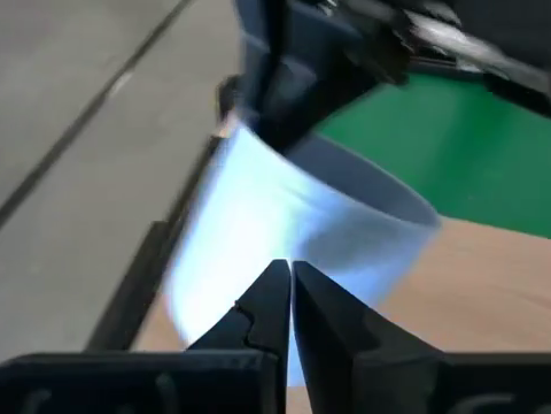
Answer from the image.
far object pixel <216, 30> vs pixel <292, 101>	Pixel <216, 30>.
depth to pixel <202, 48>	207 centimeters.
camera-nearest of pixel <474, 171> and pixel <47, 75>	Pixel <474, 171>.
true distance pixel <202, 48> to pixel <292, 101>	213 centimeters.
